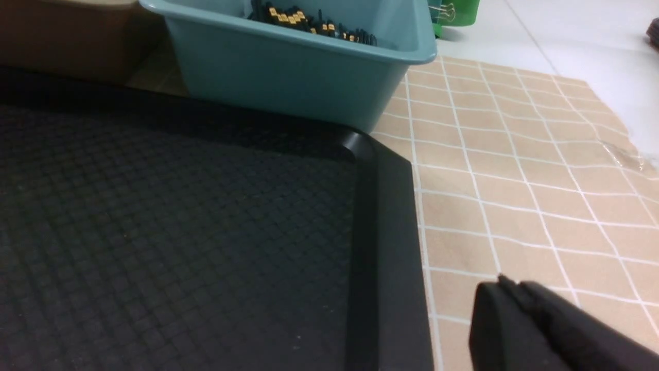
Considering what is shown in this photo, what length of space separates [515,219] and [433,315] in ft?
0.374

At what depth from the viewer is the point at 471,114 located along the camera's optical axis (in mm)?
457

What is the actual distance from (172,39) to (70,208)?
133 mm

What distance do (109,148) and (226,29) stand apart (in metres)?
0.120

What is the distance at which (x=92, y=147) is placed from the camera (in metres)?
0.334

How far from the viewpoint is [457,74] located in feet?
1.729

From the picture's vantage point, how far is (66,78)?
1.187 feet

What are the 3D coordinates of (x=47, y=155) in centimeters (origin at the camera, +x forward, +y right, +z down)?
(32.0, -19.9, -2.6)

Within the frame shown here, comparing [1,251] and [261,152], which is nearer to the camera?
[1,251]

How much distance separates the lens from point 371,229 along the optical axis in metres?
0.294

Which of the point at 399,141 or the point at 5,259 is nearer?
the point at 5,259

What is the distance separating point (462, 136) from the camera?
423mm

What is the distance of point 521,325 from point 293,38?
0.255 m

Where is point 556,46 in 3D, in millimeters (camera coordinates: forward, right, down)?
(630, 291, -198)

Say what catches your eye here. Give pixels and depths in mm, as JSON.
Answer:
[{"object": "bench", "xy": [515, 170], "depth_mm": 388}]

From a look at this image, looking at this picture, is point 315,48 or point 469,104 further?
point 469,104

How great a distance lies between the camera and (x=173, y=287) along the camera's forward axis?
9.92 inches

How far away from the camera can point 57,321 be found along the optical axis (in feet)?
0.748
